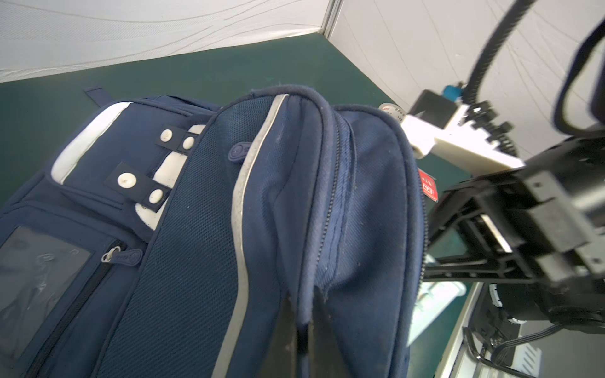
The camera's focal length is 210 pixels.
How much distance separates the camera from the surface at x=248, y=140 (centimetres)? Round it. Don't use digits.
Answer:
Fourteen centimetres
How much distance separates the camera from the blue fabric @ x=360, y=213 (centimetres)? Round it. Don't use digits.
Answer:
Ten centimetres
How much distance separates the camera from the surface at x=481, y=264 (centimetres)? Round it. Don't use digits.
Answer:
Sixteen centimetres
